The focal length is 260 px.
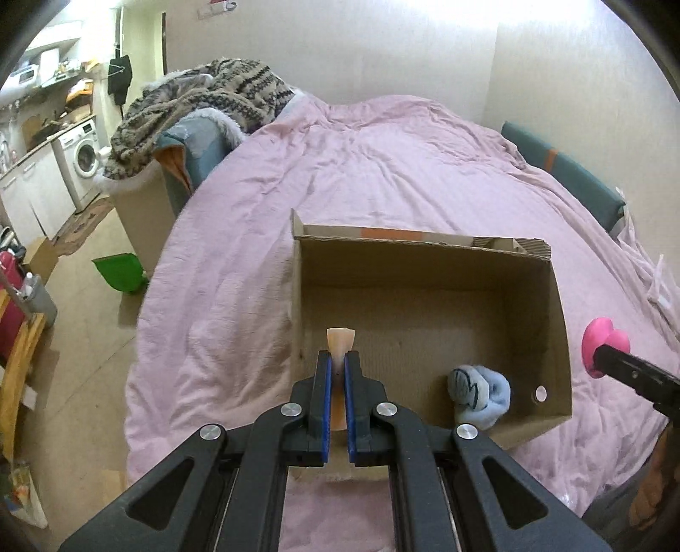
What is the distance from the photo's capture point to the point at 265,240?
0.416 metres

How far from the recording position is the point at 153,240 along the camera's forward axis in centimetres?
70.0

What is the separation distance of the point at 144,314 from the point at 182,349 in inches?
3.20

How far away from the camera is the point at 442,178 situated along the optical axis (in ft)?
2.387

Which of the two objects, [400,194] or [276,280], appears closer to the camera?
[276,280]

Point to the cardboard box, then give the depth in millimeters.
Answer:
(425, 271), 265 millimeters

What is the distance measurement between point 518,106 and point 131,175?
205.8 centimetres

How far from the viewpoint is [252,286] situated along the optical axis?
350mm

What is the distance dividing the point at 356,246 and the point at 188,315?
0.239 meters

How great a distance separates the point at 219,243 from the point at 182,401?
0.240 m

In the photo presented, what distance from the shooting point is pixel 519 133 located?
39.90 inches

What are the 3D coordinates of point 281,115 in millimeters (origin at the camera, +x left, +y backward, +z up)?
(189, -741, 594)

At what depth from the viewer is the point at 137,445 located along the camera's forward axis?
199 mm

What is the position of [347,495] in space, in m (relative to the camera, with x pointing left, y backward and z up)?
(-0.010, -0.193, -0.197)

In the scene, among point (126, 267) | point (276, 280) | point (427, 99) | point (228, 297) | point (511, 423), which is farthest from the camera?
point (427, 99)

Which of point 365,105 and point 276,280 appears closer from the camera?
point 276,280

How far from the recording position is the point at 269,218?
0.455m

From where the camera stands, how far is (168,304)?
298 mm
